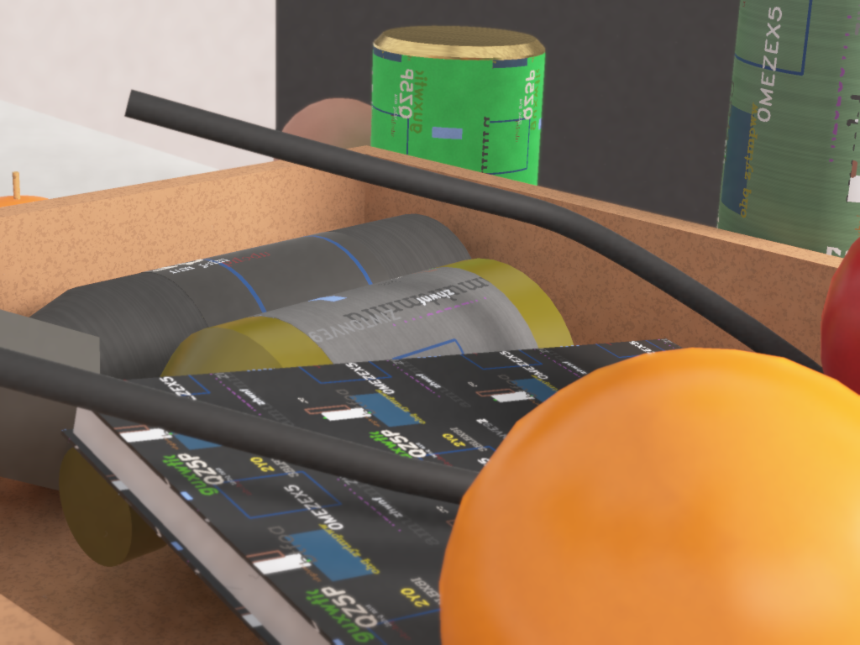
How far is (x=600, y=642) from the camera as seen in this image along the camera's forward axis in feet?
0.566

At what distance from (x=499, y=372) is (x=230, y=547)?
0.123 meters

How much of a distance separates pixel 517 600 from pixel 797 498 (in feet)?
0.120

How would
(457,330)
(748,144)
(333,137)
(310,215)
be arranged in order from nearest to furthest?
(457,330) < (748,144) < (310,215) < (333,137)

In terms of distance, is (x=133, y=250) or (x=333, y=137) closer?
(x=133, y=250)

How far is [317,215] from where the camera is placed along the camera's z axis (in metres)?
0.541

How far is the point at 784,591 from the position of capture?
168 mm

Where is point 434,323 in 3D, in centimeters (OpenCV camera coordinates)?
(0.1, 0.0, 39.0)

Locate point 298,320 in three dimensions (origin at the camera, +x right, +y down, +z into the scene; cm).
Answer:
(-3.4, -0.1, 37.3)

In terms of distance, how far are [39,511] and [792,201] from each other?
24.3cm

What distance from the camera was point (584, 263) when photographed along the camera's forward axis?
0.489m

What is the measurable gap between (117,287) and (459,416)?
0.436 ft

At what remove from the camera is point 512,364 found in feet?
1.238

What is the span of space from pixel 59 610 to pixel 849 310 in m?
0.205

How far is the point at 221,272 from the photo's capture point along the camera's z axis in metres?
0.441

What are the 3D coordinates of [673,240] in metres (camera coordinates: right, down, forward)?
(0.078, -0.026, 0.462)

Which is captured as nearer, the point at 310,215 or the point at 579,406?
the point at 579,406

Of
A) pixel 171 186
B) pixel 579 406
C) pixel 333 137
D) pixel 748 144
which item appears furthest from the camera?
pixel 333 137

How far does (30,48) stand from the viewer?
1494mm

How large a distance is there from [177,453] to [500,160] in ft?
1.125

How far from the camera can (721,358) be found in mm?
196

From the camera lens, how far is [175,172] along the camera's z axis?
0.842 m
